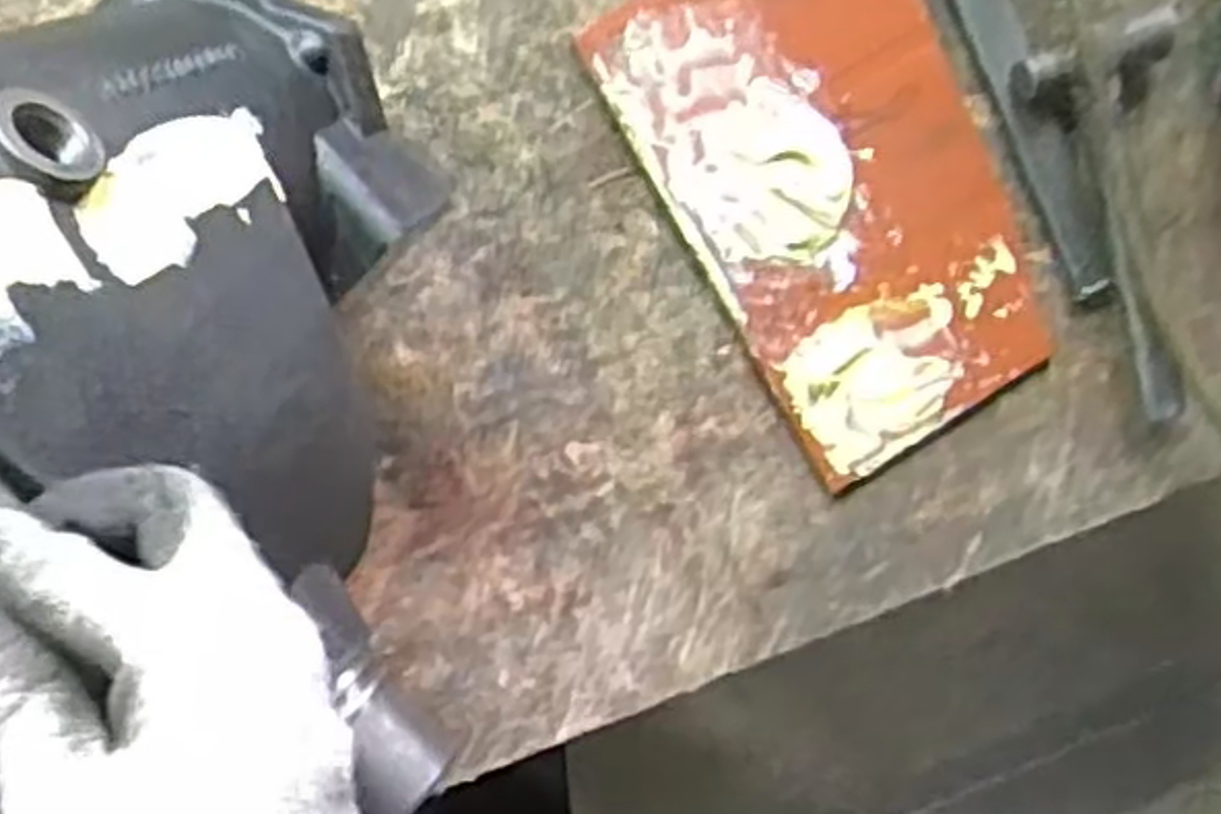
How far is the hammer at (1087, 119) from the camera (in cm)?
75.8
